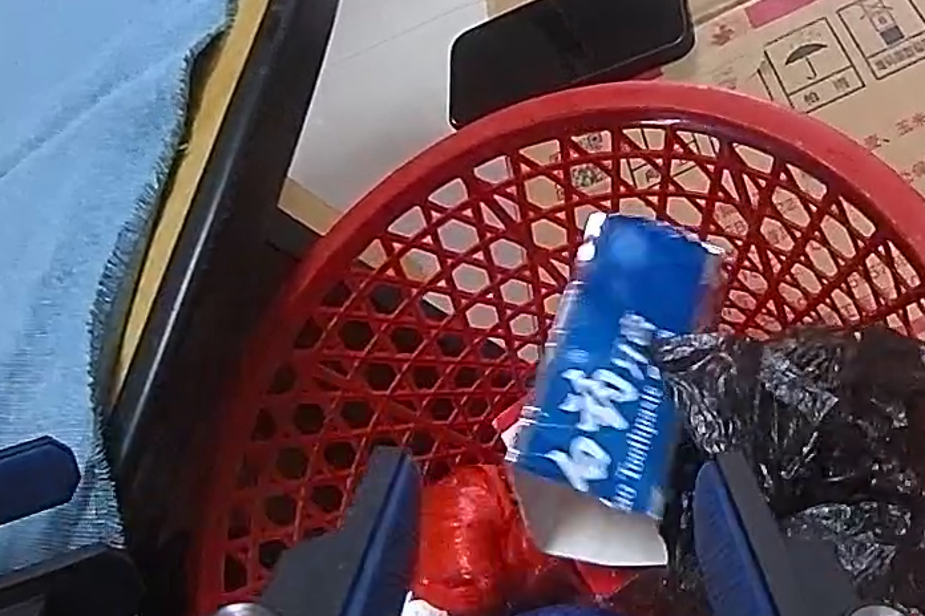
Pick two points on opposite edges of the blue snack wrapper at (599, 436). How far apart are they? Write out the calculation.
Real size ~ 10.1 cm
Endpoints: (578, 558), (639, 218)
Size in pixels = sqrt((639 - 578)**2 + (558 - 218)**2) = 345 px
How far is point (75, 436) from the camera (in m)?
0.210
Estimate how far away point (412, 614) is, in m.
0.236
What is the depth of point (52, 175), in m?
0.316
